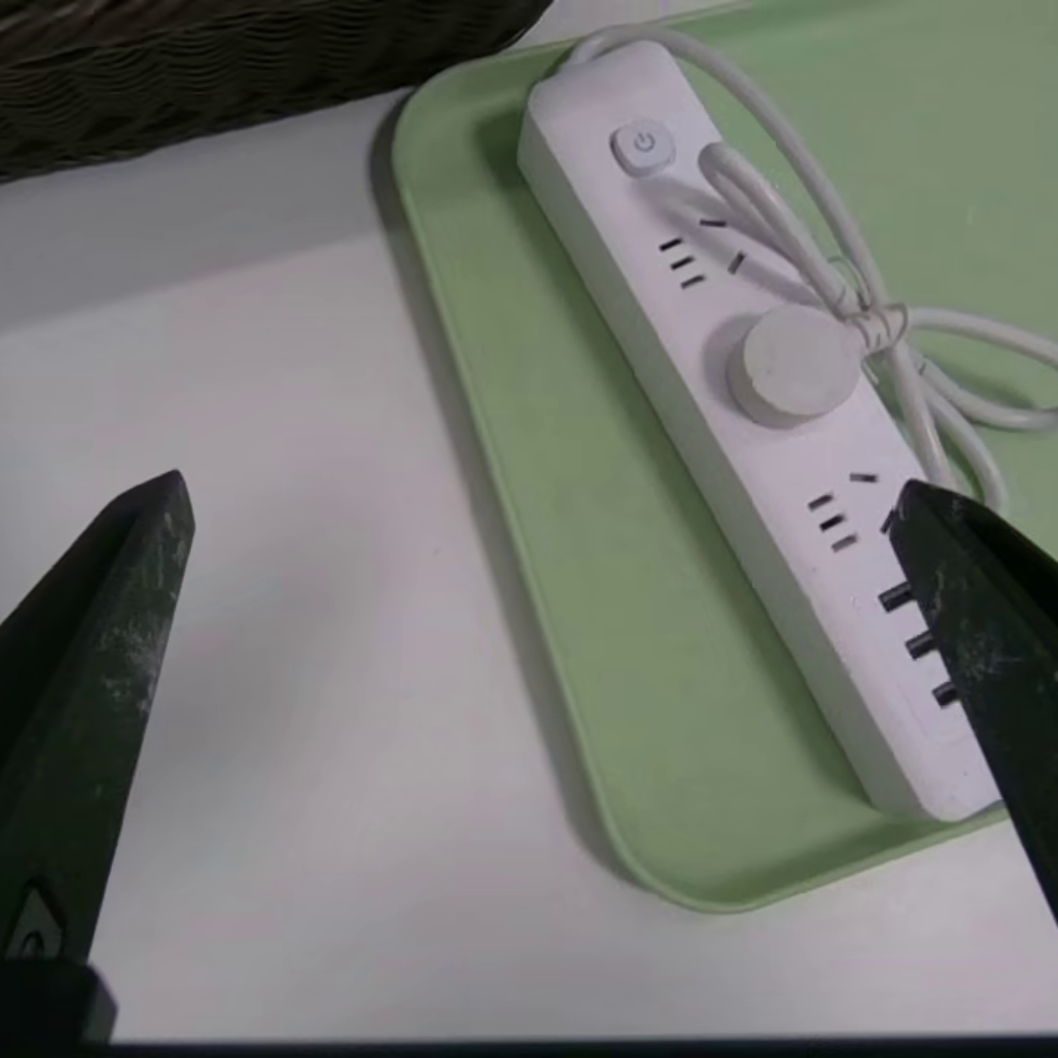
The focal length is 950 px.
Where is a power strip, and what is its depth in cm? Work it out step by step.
Location: (800, 479)
Edges: (580, 65), (989, 802)
Apparent span = sqrt((989 - 580)**2 + (802 - 65)**2) = 843 px
True span ~ 23.4 cm
Depth = focal length * true span / apparent span = 950 * 23.4 / 843 = 26.4 cm
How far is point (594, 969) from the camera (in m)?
0.258
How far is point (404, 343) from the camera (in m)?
0.294
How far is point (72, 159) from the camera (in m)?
0.293
